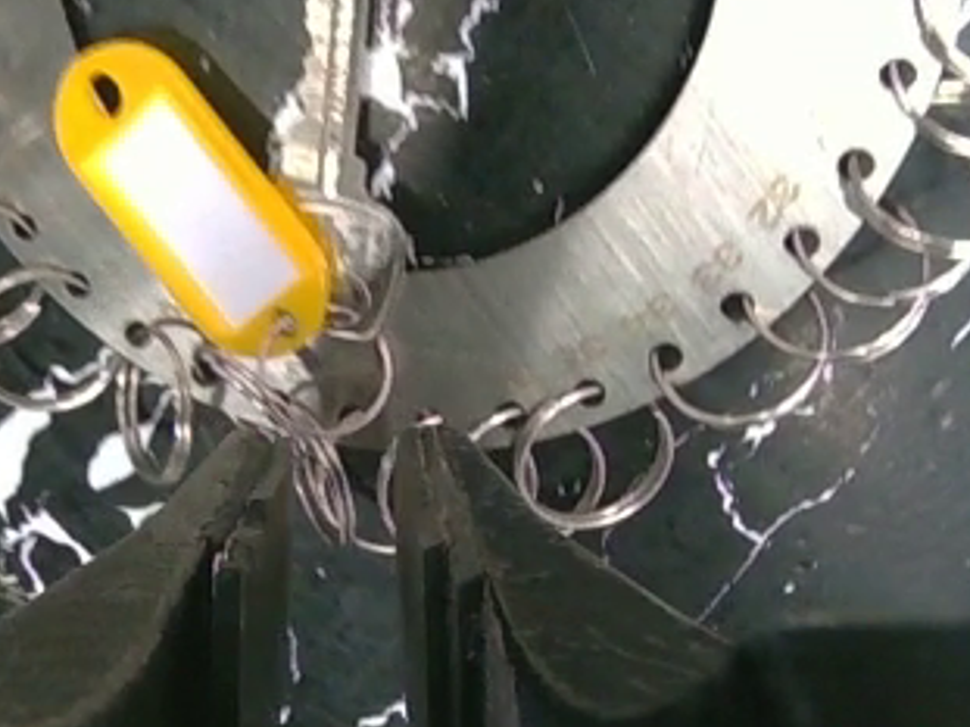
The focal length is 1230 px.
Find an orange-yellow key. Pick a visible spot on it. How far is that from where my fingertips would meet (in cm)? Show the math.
Where the fingertips would meet: pixel (303, 431), depth ≈ 14.9 cm
Orange-yellow key: pixel (219, 232), depth ≈ 16.7 cm
Forward = object depth − fingertip depth = 16.7 − 14.9 = 1.8 cm
Right of the fingertips ≈ -1.2 cm
Down from the fingertips ≈ -2.5 cm
Total distance = √(forward² + right² + down²) = √(1.8² + (-1.2)² + (-2.5)²) = 3.3 cm
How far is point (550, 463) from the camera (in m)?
0.18
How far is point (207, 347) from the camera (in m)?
0.18
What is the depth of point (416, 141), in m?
0.17
